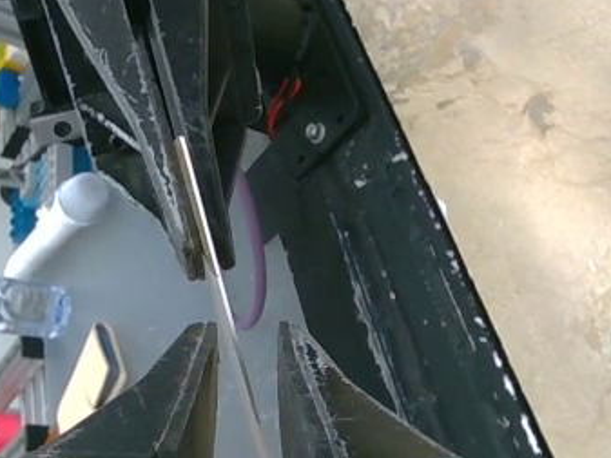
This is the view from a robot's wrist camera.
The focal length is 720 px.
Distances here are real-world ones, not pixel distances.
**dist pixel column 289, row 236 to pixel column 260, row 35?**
13.1 cm or so.

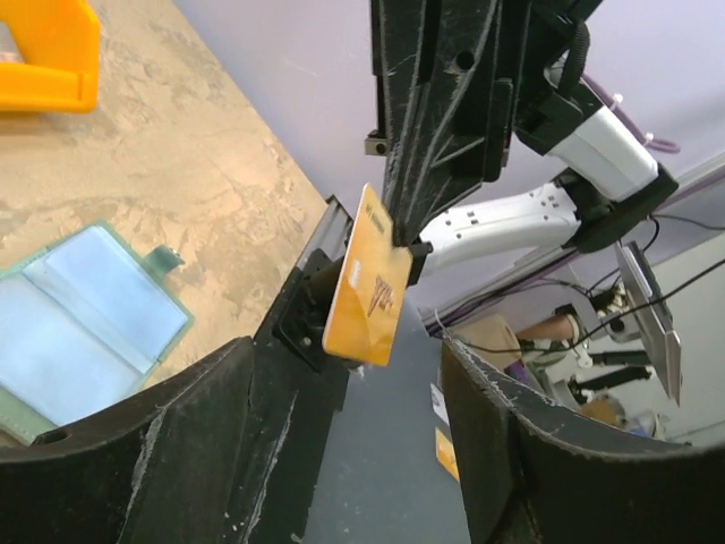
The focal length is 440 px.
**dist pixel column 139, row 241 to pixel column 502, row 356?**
71.0 cm or so.

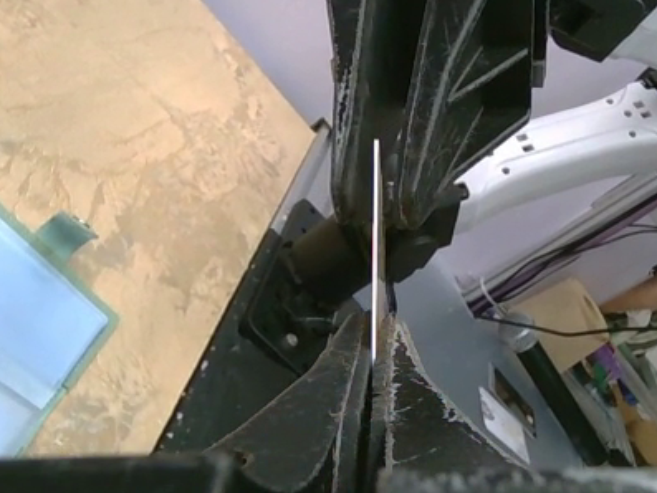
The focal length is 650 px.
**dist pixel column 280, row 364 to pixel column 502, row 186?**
20.2 cm or so.

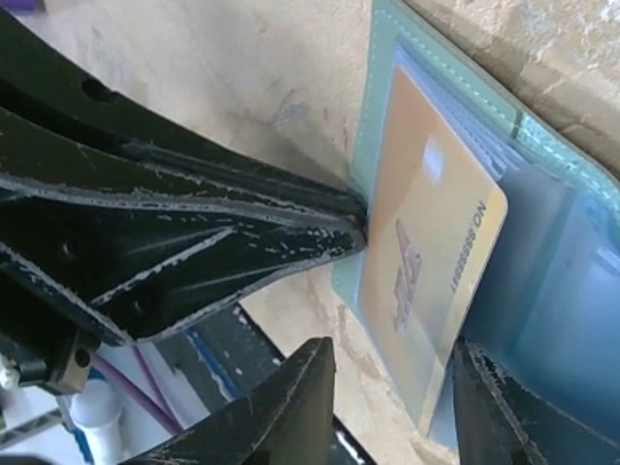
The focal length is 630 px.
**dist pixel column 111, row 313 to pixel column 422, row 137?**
10.8 cm or so.

